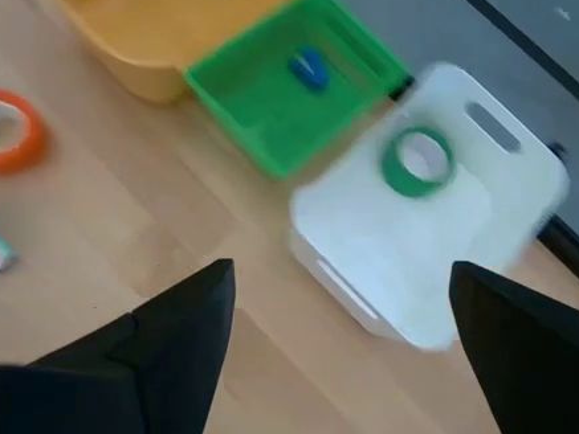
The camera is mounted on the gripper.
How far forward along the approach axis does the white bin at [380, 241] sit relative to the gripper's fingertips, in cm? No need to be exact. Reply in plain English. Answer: Counting only the direction the gripper points, the white bin is ahead of the jaw tips by 24 centimeters.
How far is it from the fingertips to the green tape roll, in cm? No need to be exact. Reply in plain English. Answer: The gap between the jaw tips and the green tape roll is about 29 centimeters.
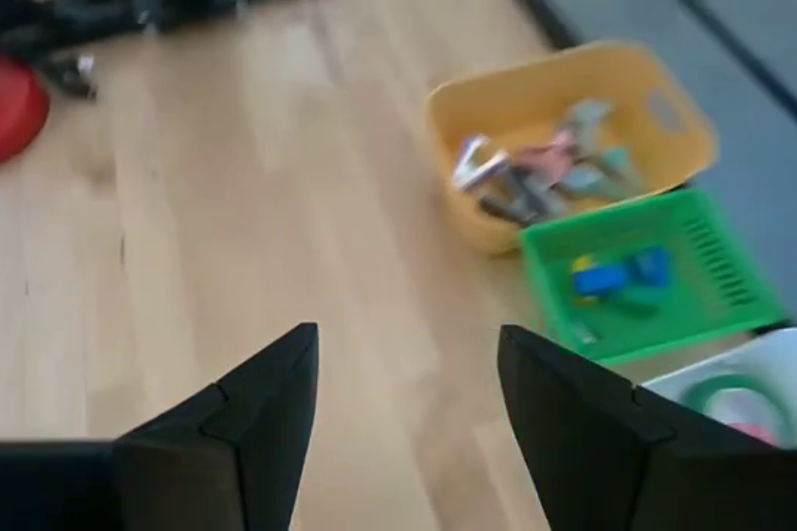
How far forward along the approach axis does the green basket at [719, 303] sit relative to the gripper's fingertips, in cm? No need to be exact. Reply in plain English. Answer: Counting only the direction the gripper points, the green basket is ahead of the jaw tips by 24 centimeters.
